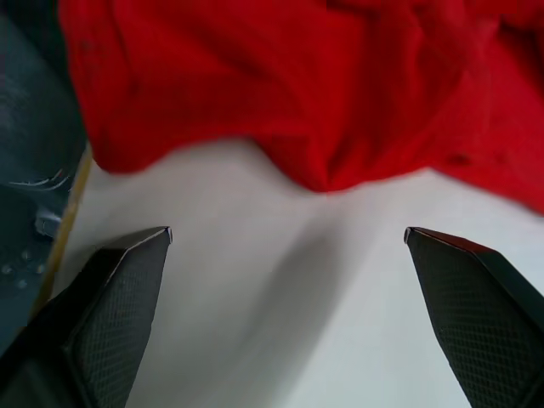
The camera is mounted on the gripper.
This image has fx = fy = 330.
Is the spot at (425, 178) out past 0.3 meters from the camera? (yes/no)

no

